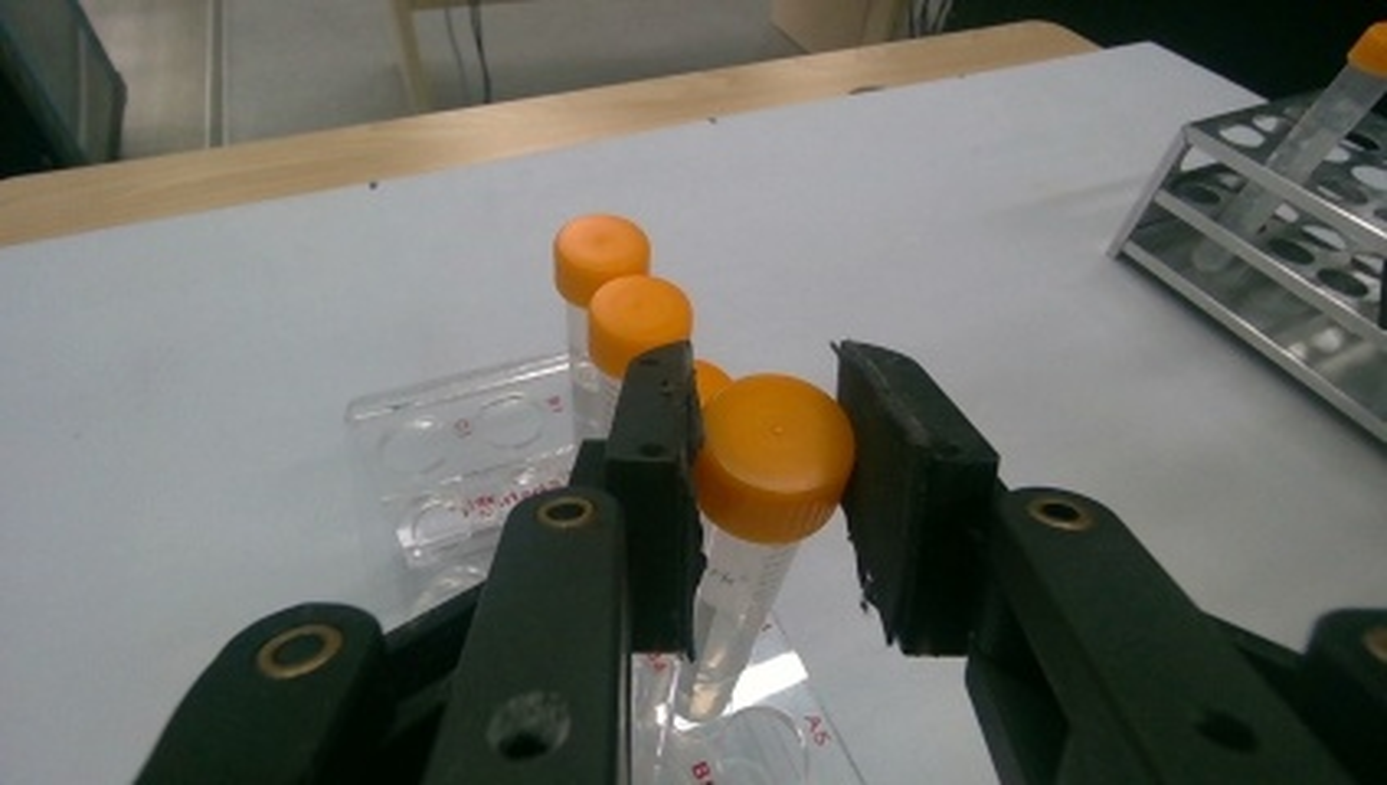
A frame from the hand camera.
[INFO] the orange cap located at [773, 466] grasp width: 0.8 inches
[INFO] the orange cap located at [773, 466] z-depth: 3.6 inches
